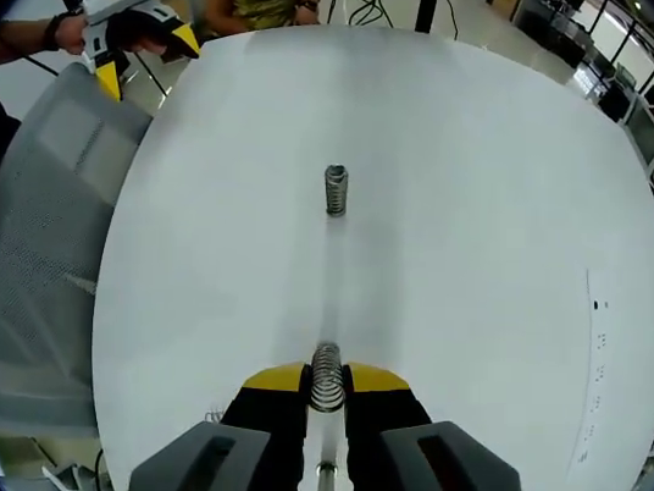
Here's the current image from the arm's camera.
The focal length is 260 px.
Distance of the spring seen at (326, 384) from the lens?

The spring seen at (326, 384) sits about 10 cm away.

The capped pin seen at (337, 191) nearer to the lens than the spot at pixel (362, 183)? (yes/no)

yes

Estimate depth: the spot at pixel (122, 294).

19 cm.

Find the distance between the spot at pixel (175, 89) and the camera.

The spot at pixel (175, 89) sits about 29 cm away.

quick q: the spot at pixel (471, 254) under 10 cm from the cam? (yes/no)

no

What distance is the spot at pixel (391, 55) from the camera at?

It's about 30 cm away.

